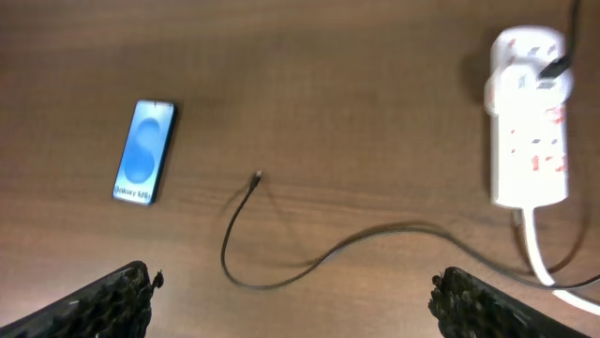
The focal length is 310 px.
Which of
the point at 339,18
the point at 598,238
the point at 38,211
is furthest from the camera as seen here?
the point at 38,211

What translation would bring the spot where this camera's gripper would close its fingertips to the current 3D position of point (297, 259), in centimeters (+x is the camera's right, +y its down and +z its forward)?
(0.1, 8.3, 29.7)

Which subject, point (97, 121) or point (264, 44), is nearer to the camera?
point (264, 44)

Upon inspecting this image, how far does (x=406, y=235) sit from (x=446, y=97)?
0.183 metres

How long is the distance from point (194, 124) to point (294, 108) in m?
0.158

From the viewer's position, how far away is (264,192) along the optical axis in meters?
0.418

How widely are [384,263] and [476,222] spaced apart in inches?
4.61

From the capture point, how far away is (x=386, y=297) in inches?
14.20

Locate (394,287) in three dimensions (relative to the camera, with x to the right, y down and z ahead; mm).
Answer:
(115, 142, 360)

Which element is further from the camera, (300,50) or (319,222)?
(300,50)

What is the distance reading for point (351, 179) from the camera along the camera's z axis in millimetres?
395

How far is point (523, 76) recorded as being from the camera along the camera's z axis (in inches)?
12.42

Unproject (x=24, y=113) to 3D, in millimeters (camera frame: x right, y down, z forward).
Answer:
(-497, -100, 550)

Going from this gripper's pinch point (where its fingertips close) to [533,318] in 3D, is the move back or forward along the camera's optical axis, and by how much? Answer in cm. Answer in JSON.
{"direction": "back", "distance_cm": 3.2}

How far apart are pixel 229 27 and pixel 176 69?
0.108 metres

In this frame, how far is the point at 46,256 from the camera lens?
1.577 feet

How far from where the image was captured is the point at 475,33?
1.294 feet

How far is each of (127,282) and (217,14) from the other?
505 millimetres

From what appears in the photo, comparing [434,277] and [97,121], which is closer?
[434,277]

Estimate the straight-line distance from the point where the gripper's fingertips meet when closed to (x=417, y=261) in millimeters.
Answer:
311

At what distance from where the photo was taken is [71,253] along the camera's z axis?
47.1cm

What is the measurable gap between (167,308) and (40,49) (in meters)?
0.542

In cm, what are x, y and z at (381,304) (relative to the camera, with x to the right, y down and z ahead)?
(10.0, 16.2, 36.0)

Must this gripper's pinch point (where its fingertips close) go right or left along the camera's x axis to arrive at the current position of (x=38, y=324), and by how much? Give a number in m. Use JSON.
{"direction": "left", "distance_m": 0.049}

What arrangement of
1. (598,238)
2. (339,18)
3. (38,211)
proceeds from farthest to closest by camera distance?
1. (38,211)
2. (339,18)
3. (598,238)

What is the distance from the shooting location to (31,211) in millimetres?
504

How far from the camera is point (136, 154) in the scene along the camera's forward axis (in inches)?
18.44
